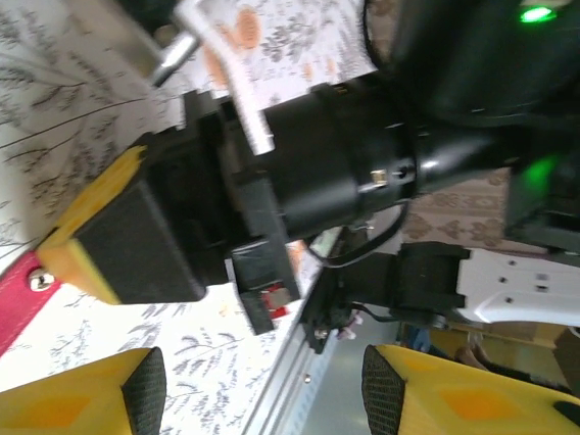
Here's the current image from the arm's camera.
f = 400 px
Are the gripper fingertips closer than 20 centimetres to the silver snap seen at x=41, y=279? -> yes
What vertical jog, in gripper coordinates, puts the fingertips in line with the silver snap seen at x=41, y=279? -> down 2.7 centimetres
